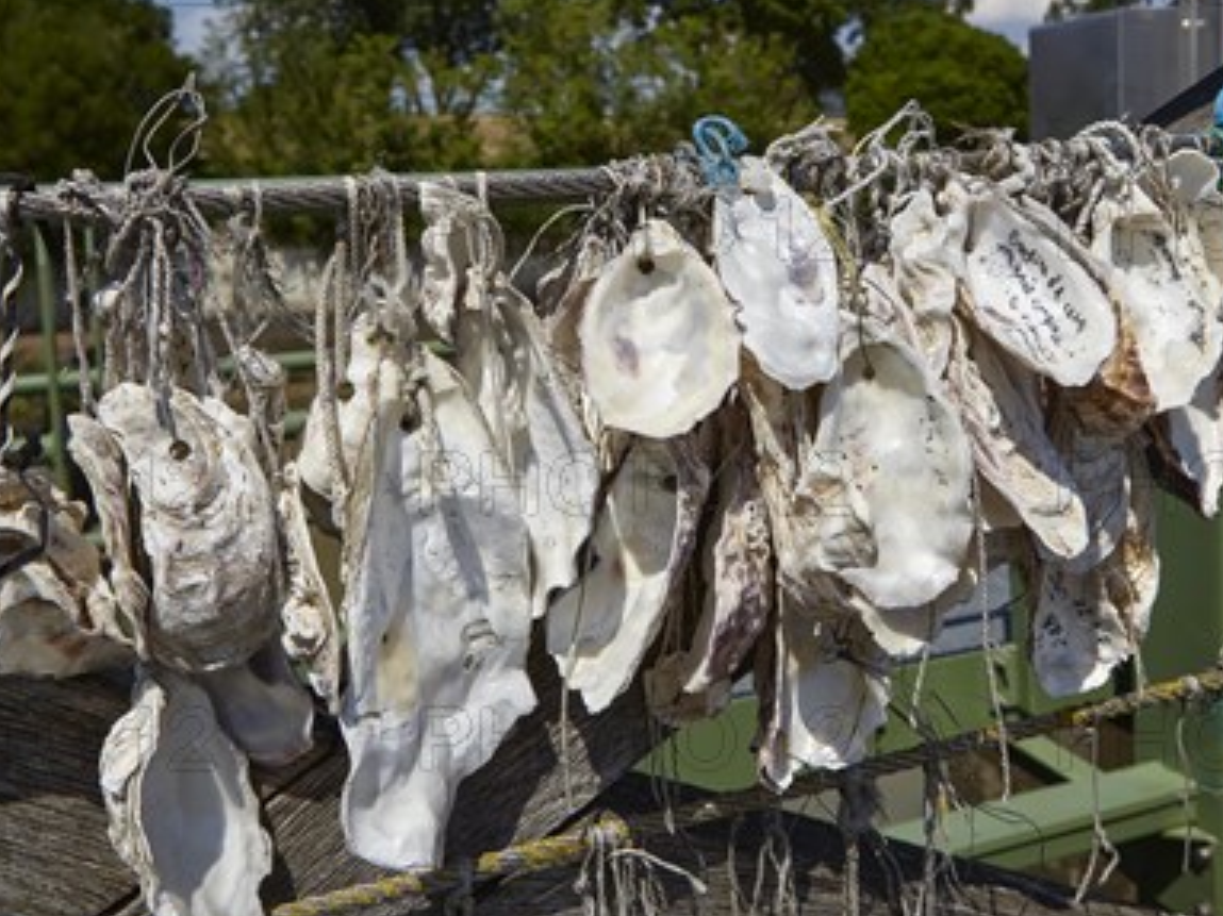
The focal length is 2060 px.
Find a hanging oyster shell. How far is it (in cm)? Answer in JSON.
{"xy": [429, 620], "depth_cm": 71.5}
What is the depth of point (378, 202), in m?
0.700
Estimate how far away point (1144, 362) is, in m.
0.796
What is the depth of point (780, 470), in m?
0.741
